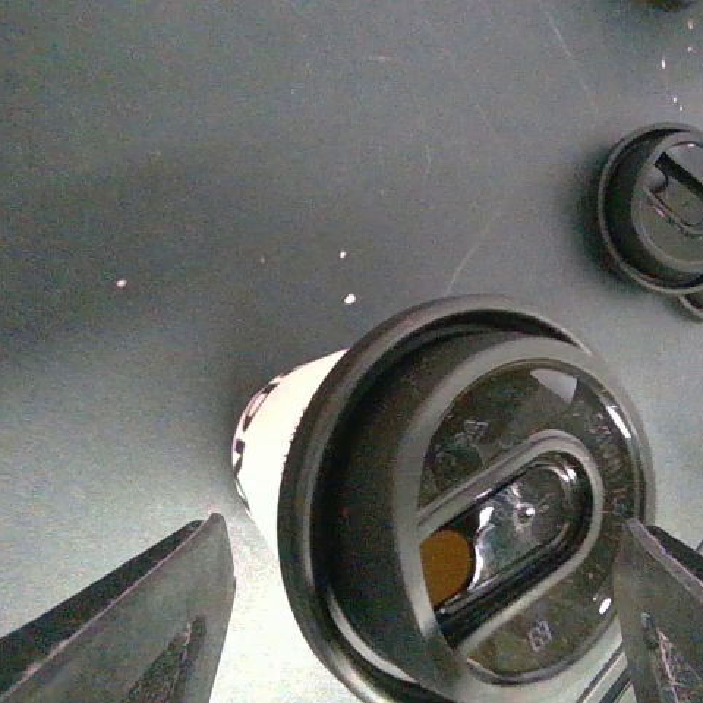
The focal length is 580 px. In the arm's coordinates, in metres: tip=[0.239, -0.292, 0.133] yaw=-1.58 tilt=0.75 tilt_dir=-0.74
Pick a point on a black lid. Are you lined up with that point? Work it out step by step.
Black lid: pixel (672, 189)
Spot straight below the gripper: (425, 554)
Error right in the image ~ 0.199 m
Error up in the image ~ 0.133 m
Image right, in the arm's axes = (cos(yaw), sin(yaw)) = (cos(-1.58), sin(-1.58)) = (-0.009, -1.000)
Image up, in the arm's axes = (-sin(yaw), cos(yaw)) = (1.000, -0.009)
Move = error right * image right + error up * image up = 0.199 * (-0.009, -1.000) + 0.133 * (1.000, -0.009) = (0.131, -0.200) m
Goal = tip + move = (0.239, -0.292) + (0.131, -0.200) = (0.370, -0.492) m
Length of the move = sqrt(0.131**2 + (-0.200)**2) = 0.239 m
Lined up (within 0.02 m)? 0.239 >= 0.02, so no
